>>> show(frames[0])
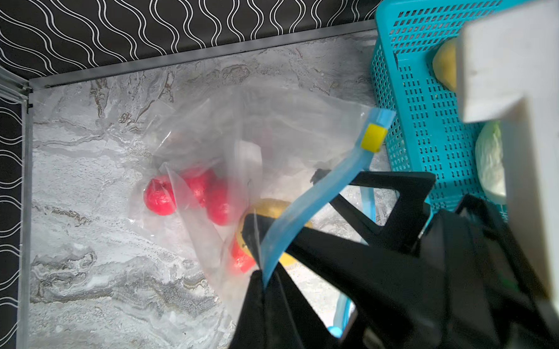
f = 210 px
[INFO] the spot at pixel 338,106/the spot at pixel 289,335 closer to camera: the spot at pixel 289,335
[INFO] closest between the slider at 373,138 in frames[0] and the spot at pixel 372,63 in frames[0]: the slider at 373,138 in frames[0]
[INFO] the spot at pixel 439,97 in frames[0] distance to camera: 40.6 centimeters
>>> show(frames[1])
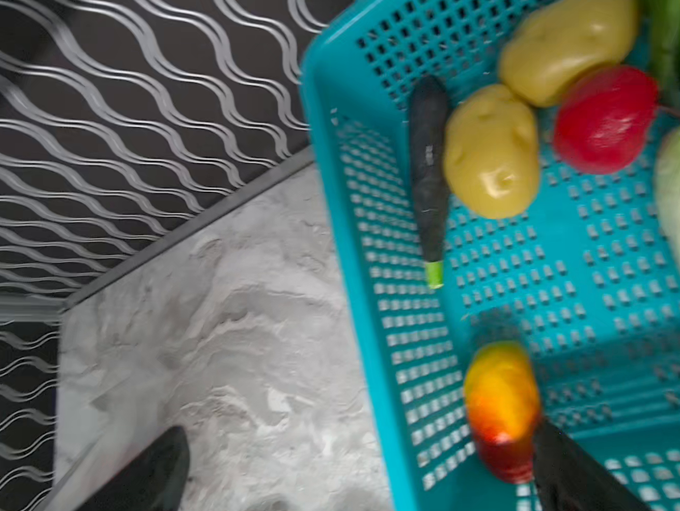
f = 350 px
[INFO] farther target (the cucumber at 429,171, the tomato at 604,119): the cucumber
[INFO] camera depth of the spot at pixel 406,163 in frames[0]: 31.9 centimeters
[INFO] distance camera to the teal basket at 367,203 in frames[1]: 26.1 centimeters
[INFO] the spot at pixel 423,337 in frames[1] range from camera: 24.4 centimeters
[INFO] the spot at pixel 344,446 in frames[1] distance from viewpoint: 32.1 centimeters
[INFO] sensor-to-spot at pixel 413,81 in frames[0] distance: 40.7 centimeters
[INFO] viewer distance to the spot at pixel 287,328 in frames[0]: 6.6 centimeters
